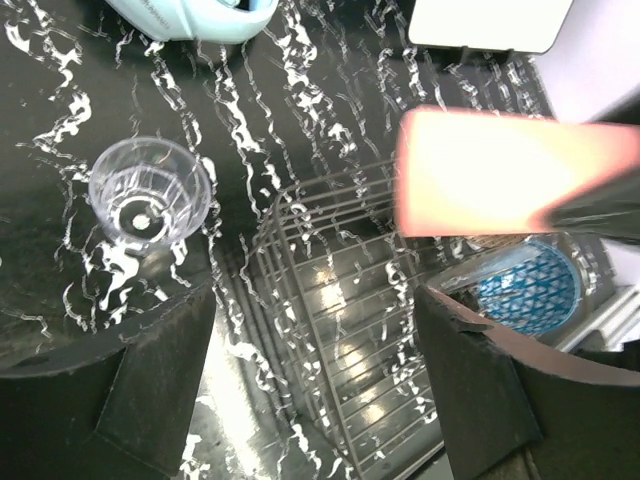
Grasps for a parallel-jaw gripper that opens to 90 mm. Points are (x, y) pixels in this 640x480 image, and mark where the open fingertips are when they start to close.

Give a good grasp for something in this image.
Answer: [[61, 173], [133, 199]]

